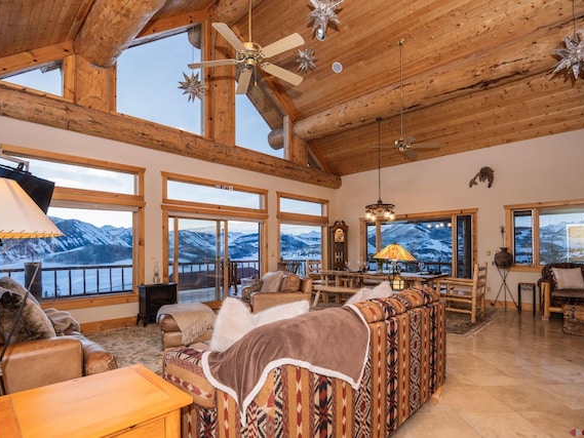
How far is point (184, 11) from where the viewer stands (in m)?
6.17

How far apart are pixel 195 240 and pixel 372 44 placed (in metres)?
4.99

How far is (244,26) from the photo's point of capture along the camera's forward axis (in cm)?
701

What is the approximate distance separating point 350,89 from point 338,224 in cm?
353

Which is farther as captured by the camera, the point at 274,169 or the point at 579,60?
the point at 274,169

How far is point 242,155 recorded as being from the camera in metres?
7.07

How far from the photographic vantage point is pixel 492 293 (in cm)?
712

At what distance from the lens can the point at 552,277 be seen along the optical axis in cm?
586

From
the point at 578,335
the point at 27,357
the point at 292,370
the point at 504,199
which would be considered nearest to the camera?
the point at 292,370

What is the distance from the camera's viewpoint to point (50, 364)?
7.07ft

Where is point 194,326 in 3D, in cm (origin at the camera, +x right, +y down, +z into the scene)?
(-114, 126, 386)

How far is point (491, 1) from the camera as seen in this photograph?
5.04 meters

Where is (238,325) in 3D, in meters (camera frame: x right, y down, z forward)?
(-0.32, 0.63, 1.97)

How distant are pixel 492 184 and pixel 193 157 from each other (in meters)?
6.22

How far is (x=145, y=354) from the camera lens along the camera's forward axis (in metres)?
3.96

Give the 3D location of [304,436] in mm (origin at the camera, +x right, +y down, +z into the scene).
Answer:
(59, 1061, 1629)

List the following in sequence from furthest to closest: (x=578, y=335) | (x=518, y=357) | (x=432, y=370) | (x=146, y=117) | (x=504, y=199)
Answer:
(x=504, y=199), (x=146, y=117), (x=578, y=335), (x=518, y=357), (x=432, y=370)

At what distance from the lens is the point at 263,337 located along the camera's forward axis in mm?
1607

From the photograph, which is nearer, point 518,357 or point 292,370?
point 292,370

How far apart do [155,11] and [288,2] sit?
9.52ft

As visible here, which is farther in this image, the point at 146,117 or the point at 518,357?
the point at 146,117

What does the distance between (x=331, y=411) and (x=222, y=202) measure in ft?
18.4

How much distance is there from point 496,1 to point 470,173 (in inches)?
136
